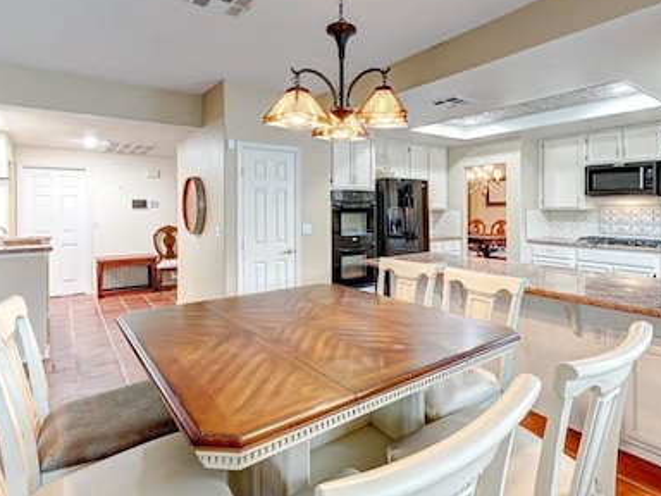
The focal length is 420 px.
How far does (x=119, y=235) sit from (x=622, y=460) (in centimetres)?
708

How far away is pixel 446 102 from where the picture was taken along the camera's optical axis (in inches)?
141

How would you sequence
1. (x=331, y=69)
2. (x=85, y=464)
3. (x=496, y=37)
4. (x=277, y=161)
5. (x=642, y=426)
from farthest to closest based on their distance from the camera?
(x=277, y=161) > (x=331, y=69) > (x=496, y=37) > (x=642, y=426) > (x=85, y=464)

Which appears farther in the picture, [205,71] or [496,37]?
[205,71]

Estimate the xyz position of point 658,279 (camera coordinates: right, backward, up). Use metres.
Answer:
(1.98, -2.35, -0.18)

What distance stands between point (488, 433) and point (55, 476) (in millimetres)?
1526

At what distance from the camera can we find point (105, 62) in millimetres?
3550

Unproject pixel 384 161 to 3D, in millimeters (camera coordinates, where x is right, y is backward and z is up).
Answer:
(732, -5265, 1158)

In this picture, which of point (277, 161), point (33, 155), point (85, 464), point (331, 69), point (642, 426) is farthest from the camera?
point (33, 155)

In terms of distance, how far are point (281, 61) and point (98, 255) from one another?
5.05 meters

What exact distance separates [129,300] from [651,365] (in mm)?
6208

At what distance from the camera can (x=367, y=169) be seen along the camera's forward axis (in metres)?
5.01

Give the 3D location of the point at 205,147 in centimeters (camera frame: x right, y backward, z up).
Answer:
(-135, -462, 114)

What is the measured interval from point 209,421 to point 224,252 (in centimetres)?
316

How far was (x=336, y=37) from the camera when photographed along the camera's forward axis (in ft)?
5.81

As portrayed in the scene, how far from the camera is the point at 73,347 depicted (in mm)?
4326

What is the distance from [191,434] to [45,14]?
2.91 m

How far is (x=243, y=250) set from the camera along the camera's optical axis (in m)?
4.23

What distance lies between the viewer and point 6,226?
19.7 ft

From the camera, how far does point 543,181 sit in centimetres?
510

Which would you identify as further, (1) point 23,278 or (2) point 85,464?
(1) point 23,278

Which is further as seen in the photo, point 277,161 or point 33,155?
point 33,155

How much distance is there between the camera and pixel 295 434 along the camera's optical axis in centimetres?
109
